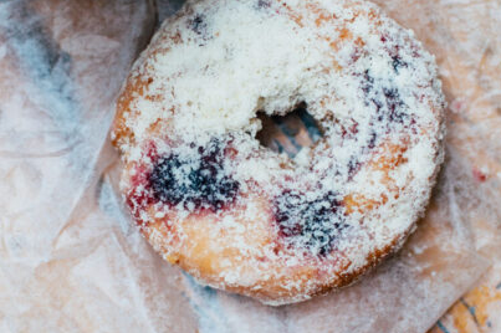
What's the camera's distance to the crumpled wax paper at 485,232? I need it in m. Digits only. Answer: 0.278
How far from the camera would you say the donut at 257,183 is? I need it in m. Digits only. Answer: 0.263
